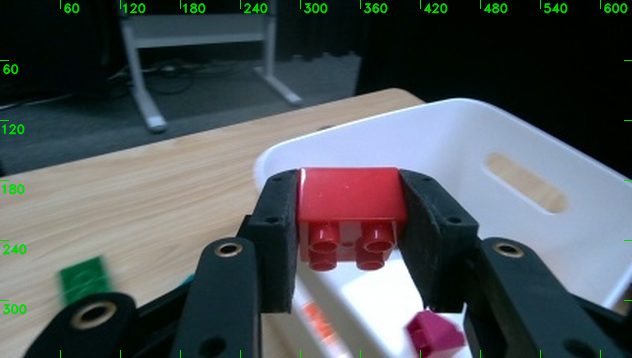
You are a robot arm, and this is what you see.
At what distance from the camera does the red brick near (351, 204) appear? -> 99 mm.
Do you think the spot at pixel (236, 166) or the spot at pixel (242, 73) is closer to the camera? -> The spot at pixel (236, 166).
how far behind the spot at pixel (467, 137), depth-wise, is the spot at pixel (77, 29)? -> 908 mm.
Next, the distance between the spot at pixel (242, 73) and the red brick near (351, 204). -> 2134 mm.
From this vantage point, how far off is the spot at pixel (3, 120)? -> 1374 mm.
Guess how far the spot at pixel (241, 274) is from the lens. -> 63 mm.
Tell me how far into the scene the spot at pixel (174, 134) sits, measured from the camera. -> 1482 mm.
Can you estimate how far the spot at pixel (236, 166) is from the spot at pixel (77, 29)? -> 1302 mm.
